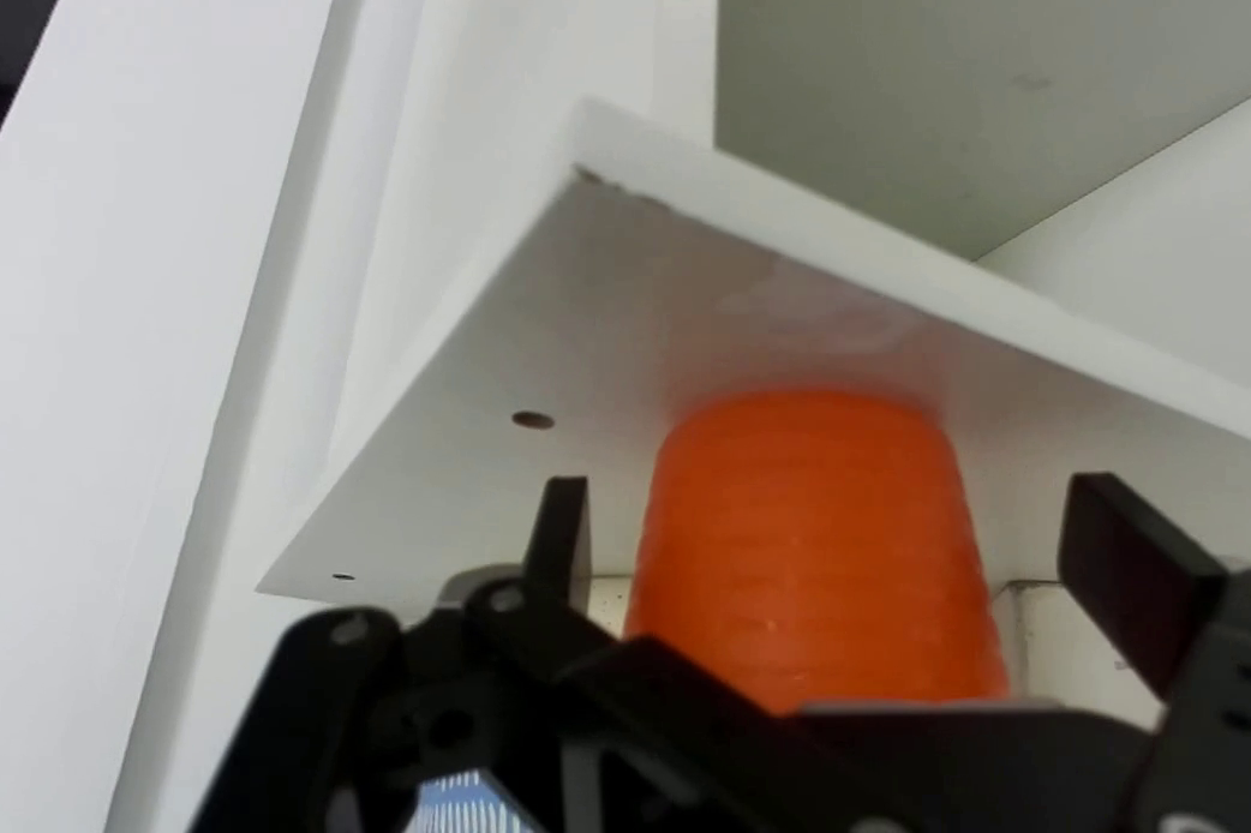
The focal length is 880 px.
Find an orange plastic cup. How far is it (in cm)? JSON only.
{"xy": [809, 545], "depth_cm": 14.0}
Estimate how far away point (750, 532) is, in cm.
14.4
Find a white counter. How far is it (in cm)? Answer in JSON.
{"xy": [604, 340], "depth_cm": 14.1}
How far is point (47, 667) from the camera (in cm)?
32.6
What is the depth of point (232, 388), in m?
0.39
